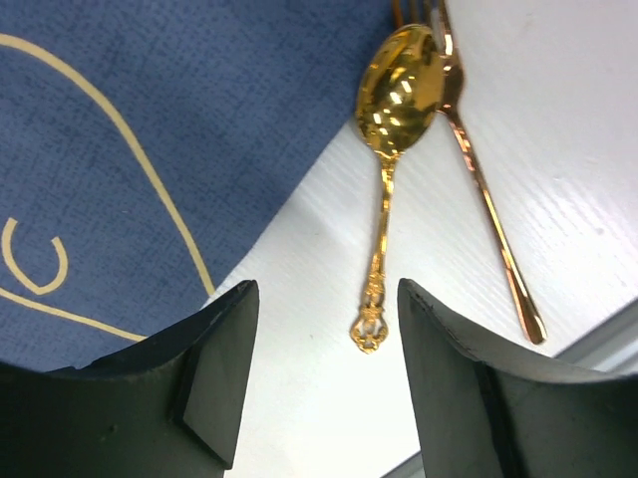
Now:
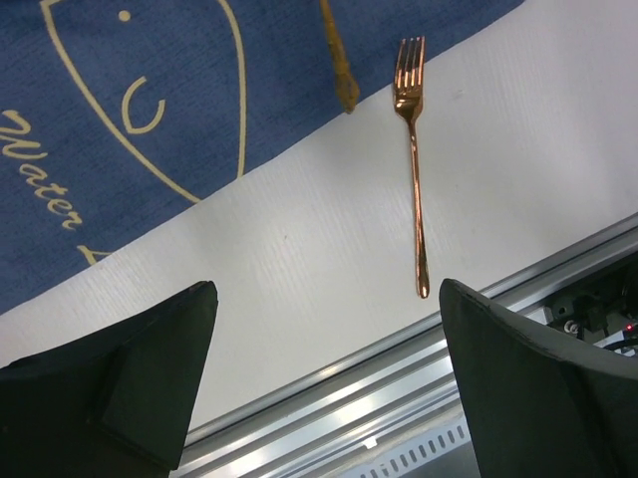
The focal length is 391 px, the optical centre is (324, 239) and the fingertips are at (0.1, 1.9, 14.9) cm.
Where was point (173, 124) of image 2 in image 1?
[89, 262]
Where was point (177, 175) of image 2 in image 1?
[130, 323]
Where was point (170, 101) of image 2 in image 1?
[66, 234]
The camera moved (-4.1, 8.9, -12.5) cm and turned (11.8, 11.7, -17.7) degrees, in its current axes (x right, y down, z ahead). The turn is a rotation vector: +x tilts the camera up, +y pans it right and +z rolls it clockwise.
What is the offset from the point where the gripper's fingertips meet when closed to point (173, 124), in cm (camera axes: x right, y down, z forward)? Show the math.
Same point in image 1: (89, 262)
Lens distortion: small
Corrected for the turn = (89, 262) rotated by (-11.8, -11.7, 17.7) degrees = (-49, 253)
Shift in x = -49 - 173 = -222 px
Pixels from centre = -49 - 324 = -373 px
Depth = (focal length · move right - pixels from centre · move ahead) / shift = (391 · (-4.1) - (-373) · (-12.5)) / (-222) = (-1603.1 - 4662.5) / (-222) = -6265.6 / (-222) = 28.2 cm
Right of the camera = (x - centre x) · depth / focal length = (173 - 324) · 28.2 / 391 = -10.9 cm
Down from the camera = (y - centre y) · depth / focal length = (124 - 239) · 28.2 / 391 = -8.3 cm
Offset = (right, down, depth) - fingertips = (-10.9, -8.3, 28.2) - (0.1, 1.9, 14.9) = (-11.0, -10.2, 13.3) cm
Between the fingers? no
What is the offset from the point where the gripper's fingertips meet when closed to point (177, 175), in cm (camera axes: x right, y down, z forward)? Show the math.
Same point in image 1: (130, 323)
Lens distortion: small
Corrected for the turn = (130, 323) rotated by (-11.8, -11.7, 17.7) degrees = (-32, 338)
Shift in x = -32 - 177 = -209 px
Pixels from centre = -32 - 324 = -356 px
Depth = (focal length · move right - pixels from centre · move ahead) / shift = (391 · (-4.1) - (-356) · (-12.5)) / (-209) = (-1603.1 - 4450) / (-209) = -6053.1 / (-209) = 29.0 cm
Right of the camera = (x - centre x) · depth / focal length = (177 - 324) · 29.0 / 391 = -10.9 cm
Down from the camera = (y - centre y) · depth / focal length = (175 - 239) · 29.0 / 391 = -4.7 cm
Offset = (right, down, depth) - fingertips = (-10.9, -4.7, 29.0) - (0.1, 1.9, 14.9) = (-11.0, -6.6, 14.1) cm
Between the fingers? no
